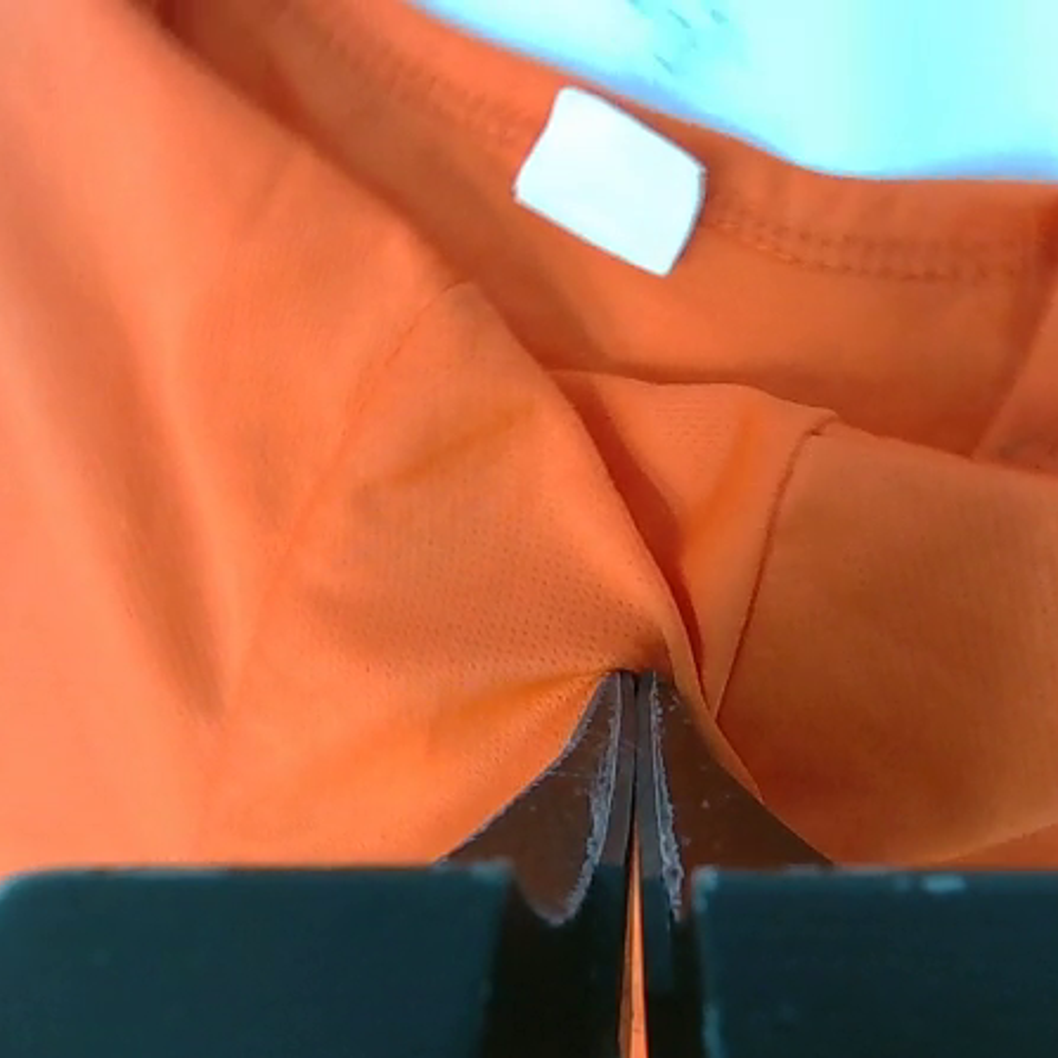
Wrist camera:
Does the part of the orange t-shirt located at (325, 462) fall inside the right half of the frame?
no

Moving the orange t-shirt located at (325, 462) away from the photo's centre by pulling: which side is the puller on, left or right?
left

